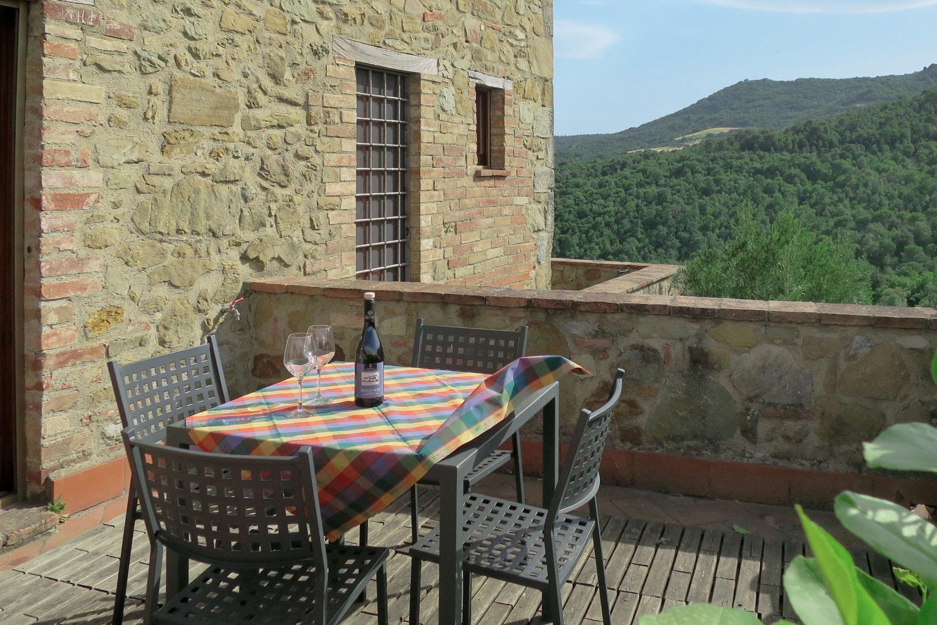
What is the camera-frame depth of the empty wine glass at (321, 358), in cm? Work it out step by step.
Opposite edges: (320, 324), (321, 405)
Real size across the line of sight ≈ 27.6 cm
Size in the image = √((321 - 320)² + (405 - 324)²) = 81 px
Focal length ≈ 820 px
Depth = focal length × real size / size in the image = 820 × 27.6 / 81 = 279.4 cm
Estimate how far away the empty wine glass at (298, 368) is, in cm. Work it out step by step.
Opposite edges: (298, 333), (298, 418)
Real size across the line of sight ≈ 28.3 cm
Size in the image = 418 - 333 = 85 px
Depth = focal length × real size / size in the image = 820 × 28.3 / 85 = 273.0 cm
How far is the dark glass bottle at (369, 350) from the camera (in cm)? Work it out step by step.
Opposite edges: (369, 292), (369, 408)
Real size across the line of sight ≈ 38.2 cm
Size in the image = 408 - 292 = 116 px
Depth = focal length × real size / size in the image = 820 × 38.2 / 116 = 270.0 cm
